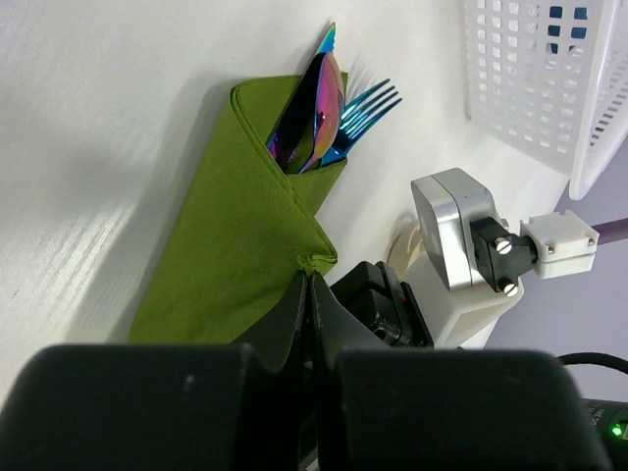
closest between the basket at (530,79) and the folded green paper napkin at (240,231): the folded green paper napkin
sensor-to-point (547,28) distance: 8.9 in
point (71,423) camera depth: 1.2 in
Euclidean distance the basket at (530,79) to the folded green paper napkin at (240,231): 8.7 in
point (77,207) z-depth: 5.9 in
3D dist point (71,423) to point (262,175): 5.3 in
